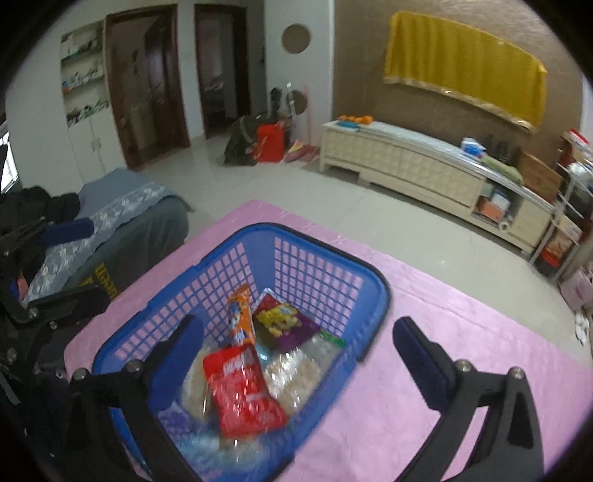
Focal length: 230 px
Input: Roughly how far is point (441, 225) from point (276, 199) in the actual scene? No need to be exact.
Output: 1.0 m
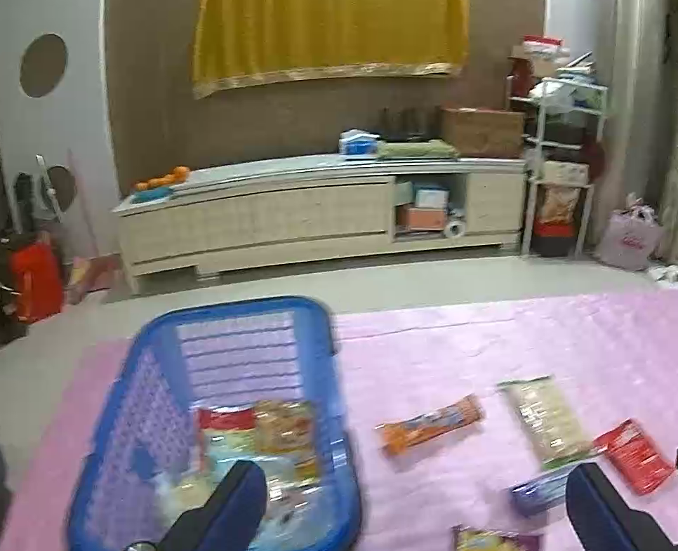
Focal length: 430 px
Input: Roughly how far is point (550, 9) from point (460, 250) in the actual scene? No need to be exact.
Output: 1.3 m
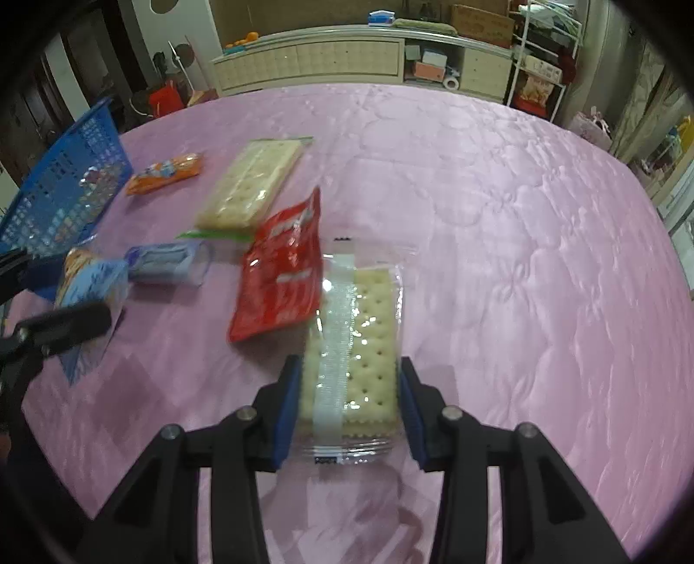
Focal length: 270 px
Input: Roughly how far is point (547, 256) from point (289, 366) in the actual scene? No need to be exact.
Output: 0.2 m
